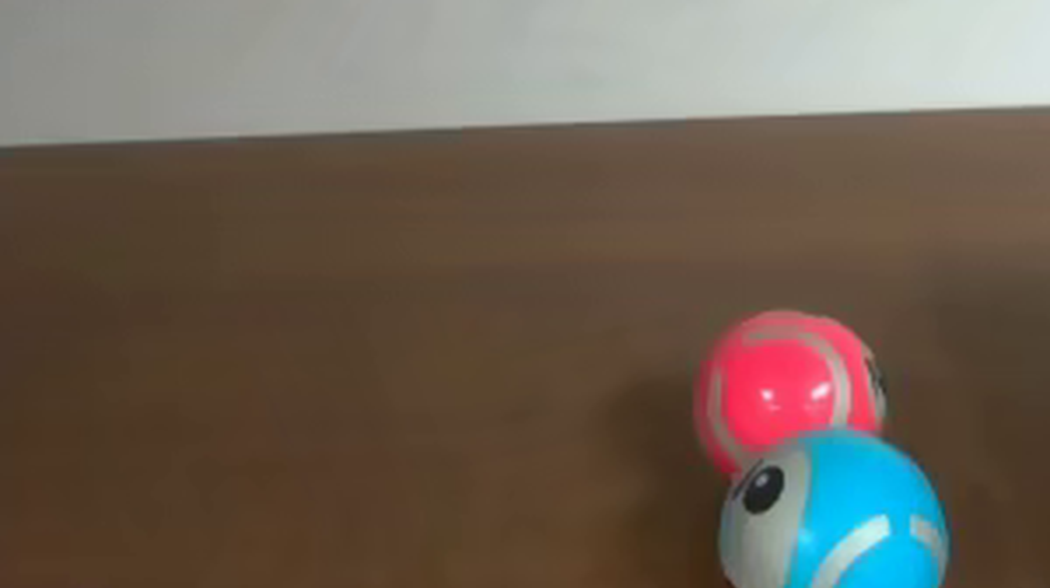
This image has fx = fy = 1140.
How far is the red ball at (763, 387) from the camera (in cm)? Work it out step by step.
True span ~ 5.5 cm
Endpoints: (695, 408), (870, 357)
Span in pixels = sqrt((870 - 695)**2 + (408 - 357)**2) = 182 px
Depth = focal length * true span / span in pixels = 1140 * 5.5 / 182 = 34.5 cm
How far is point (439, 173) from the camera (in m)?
0.58
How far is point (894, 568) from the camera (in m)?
0.28
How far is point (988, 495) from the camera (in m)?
0.36
